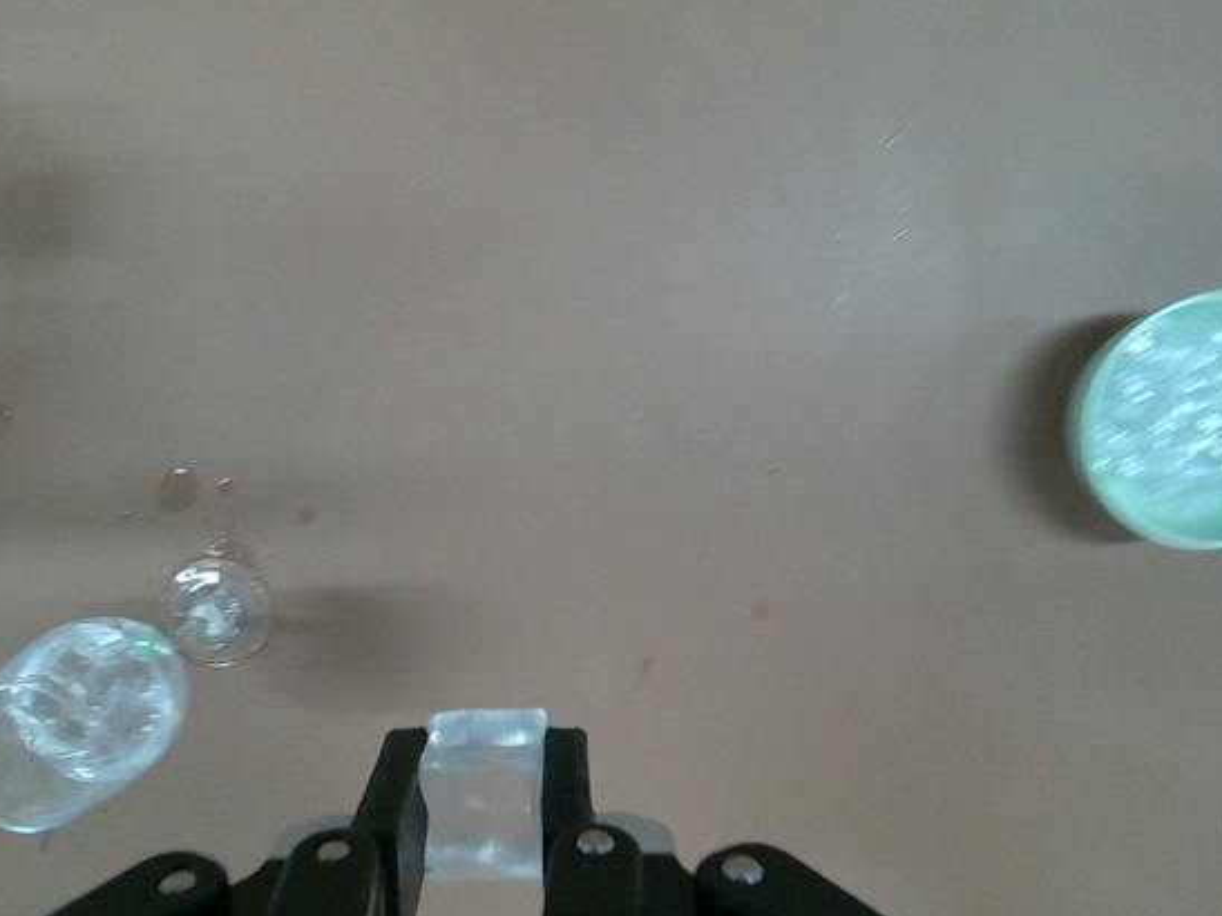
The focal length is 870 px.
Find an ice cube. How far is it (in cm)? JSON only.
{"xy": [488, 794], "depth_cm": 14.2}
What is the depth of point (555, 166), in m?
0.497
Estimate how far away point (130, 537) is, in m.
0.534
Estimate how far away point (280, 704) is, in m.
0.544
